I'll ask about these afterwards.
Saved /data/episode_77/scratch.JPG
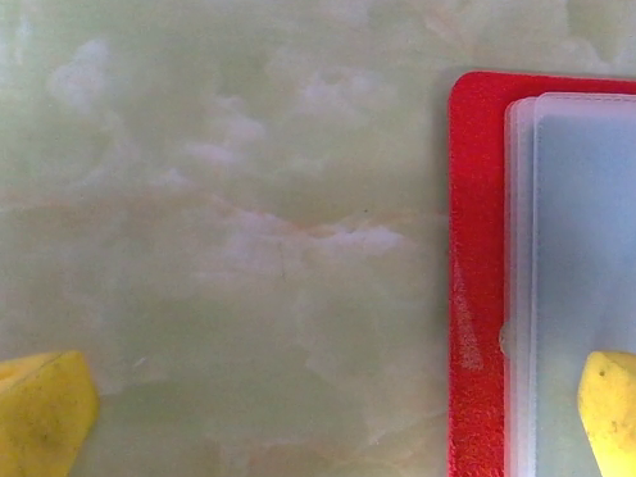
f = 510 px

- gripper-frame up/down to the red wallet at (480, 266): Up: 8 mm.
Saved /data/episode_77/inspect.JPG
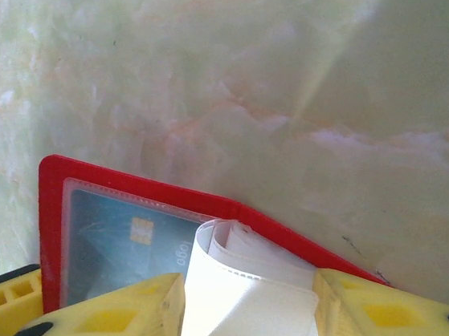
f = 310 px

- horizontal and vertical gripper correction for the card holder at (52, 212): Left: 81 mm, then up: 0 mm.
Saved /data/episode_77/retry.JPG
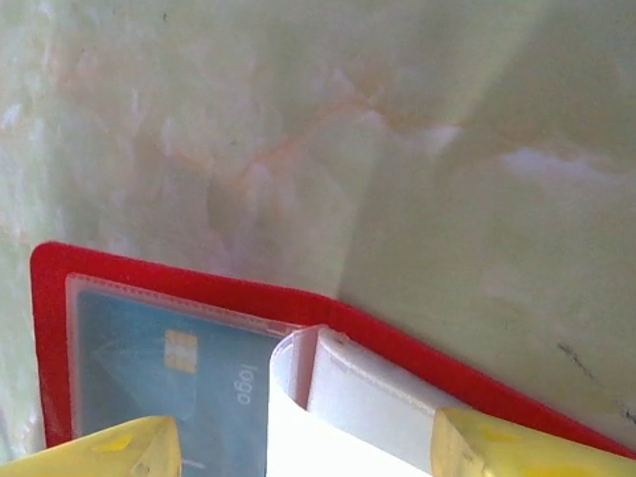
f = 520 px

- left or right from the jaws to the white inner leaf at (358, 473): Right.
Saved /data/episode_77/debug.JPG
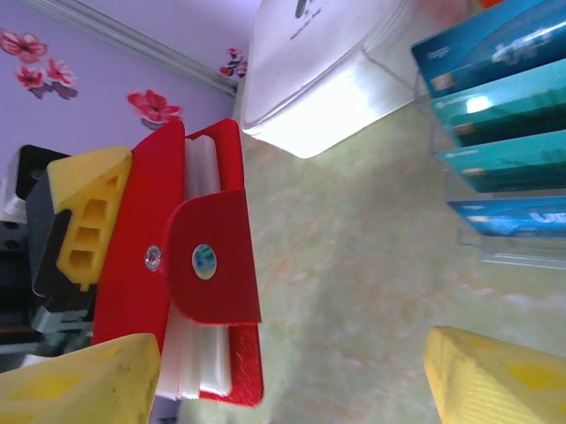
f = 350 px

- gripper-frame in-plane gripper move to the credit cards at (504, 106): Right: 113 mm, then up: 48 mm.
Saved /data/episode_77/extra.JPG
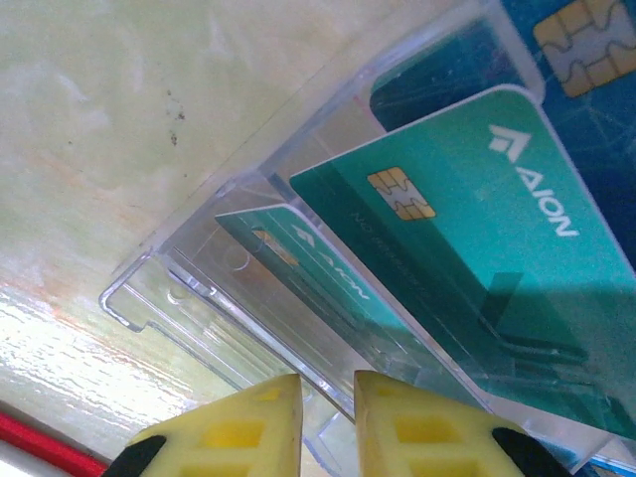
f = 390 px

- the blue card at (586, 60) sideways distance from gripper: Right: 30 mm.
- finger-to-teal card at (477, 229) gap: 56 mm.
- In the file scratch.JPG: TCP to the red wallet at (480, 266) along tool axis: 15 mm.
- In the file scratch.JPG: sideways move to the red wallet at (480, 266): Right: 30 mm.
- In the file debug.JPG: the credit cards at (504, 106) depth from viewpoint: 179 mm.
